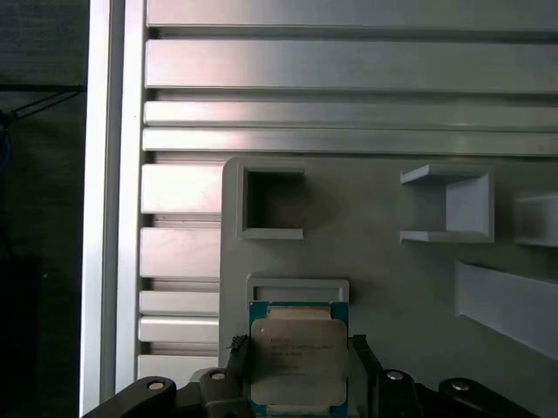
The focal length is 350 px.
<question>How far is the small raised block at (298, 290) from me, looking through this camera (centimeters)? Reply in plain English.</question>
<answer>The range from the camera to the small raised block at (298, 290) is 19.7 centimeters.</answer>
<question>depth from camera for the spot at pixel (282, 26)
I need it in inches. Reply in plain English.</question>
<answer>Seen from the camera, the spot at pixel (282, 26) lies at a depth of 8.6 inches.</answer>
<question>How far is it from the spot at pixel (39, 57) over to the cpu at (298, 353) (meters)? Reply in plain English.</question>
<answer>As the crow flies, the spot at pixel (39, 57) to the cpu at (298, 353) is 1.339 meters.</answer>
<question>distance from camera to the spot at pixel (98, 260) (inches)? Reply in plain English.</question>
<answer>The distance between the lens and the spot at pixel (98, 260) is 8.5 inches.</answer>
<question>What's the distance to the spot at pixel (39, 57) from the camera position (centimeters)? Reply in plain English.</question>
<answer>From where the picture was taken, the spot at pixel (39, 57) is about 109.4 centimeters away.</answer>
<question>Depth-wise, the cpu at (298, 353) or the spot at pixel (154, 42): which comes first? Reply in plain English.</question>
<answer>In the comparison between the cpu at (298, 353) and the spot at pixel (154, 42), the closer to the camera is the cpu at (298, 353).</answer>
